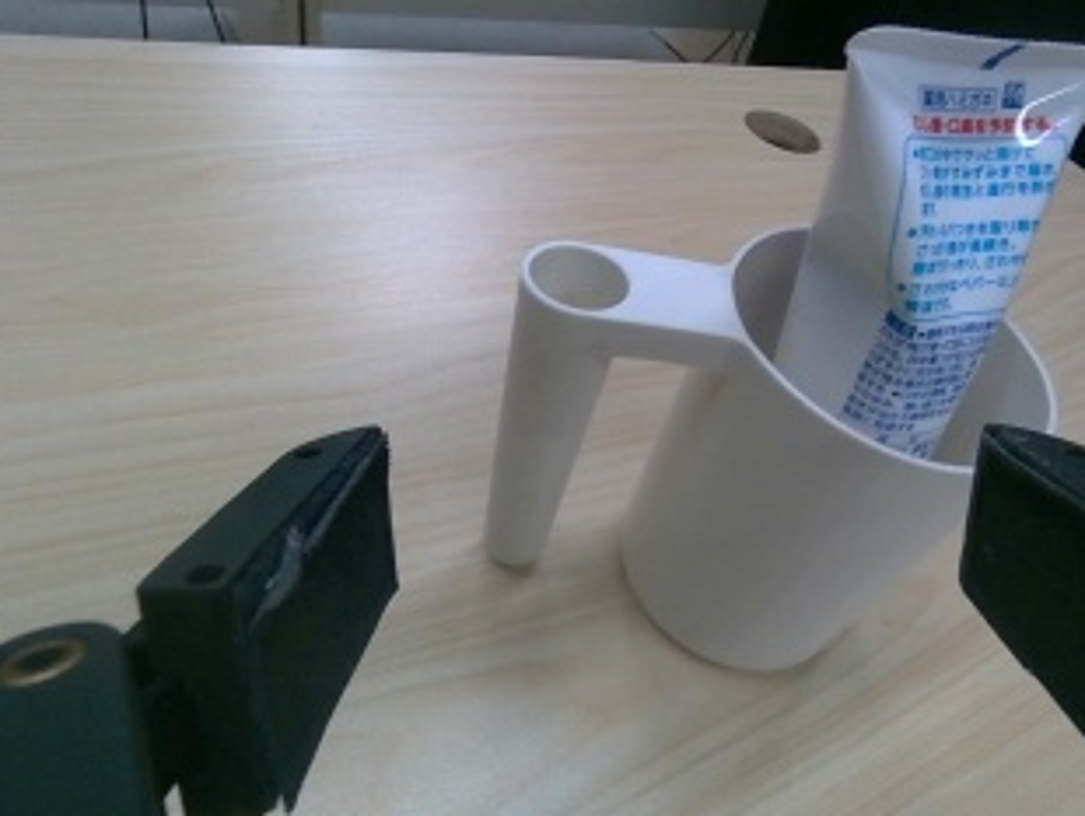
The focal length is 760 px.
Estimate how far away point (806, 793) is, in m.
0.191
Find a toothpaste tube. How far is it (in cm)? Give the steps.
Pixel: (967, 106)
Edge pixels: (833, 167), (1024, 256)
Span in pixels = √((1024 - 833)² + (256 - 167)²) = 211 px
Physical span ≈ 4.1 cm
Distance = focal length × physical span / span in pixels = 760 × 4.1 / 211 = 14.8 cm
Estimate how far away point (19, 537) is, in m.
0.185
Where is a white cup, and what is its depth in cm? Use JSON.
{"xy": [789, 516], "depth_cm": 15.8}
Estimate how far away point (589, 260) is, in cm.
15.3
